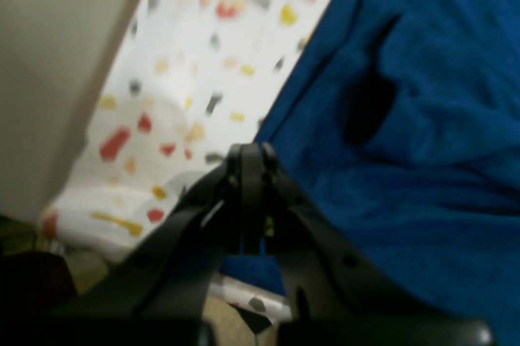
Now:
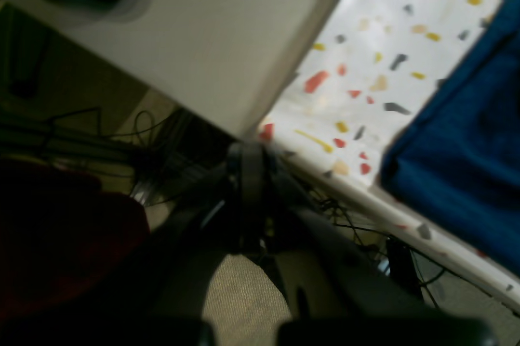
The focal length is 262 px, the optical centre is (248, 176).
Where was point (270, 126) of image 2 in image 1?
[53, 219]
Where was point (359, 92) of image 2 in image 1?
[174, 147]
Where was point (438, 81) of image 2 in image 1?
[259, 120]
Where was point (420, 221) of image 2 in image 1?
[253, 294]
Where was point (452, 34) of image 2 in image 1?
[269, 63]
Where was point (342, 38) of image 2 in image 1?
[136, 85]
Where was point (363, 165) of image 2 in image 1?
hidden
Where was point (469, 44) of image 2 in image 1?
[288, 73]
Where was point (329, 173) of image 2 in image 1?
hidden
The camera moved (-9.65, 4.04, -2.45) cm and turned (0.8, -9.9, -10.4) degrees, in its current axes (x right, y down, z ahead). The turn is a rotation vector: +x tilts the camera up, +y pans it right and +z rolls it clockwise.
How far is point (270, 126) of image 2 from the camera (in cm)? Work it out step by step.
Same point in image 1: (53, 219)
Lens distortion: small
Corrected for the turn = (53, 219) rotated by (-0.8, 9.9, 10.4) degrees = (111, 190)
Parallax in x = 111 - 270 = -159 px
Pixels from centre = 111 - 248 = -137 px
Depth = (focal length × move right - pixels from centre × move ahead) / parallax = (262 × (-9.65) - (-137) × (-2.45)) / (-159) = (-2528.3 - 335.65) / (-159) = -2863.95 / (-159) = 18.0 cm
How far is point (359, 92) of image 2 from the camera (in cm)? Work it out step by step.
Same point in image 1: (174, 147)
Lens distortion: small
Corrected for the turn = (174, 147) rotated by (-0.8, 9.9, 10.4) degrees = (227, 143)
Parallax in x = 227 - 359 = -132 px
Pixels from centre = 227 - 248 = -21 px
Depth = (focal length × move right - pixels from centre × move ahead) / parallax = (262 × (-9.65) - (-21) × (-2.45)) / (-132) = (-2528.3 - 51.45) / (-132) = -2579.75 / (-132) = 19.5 cm
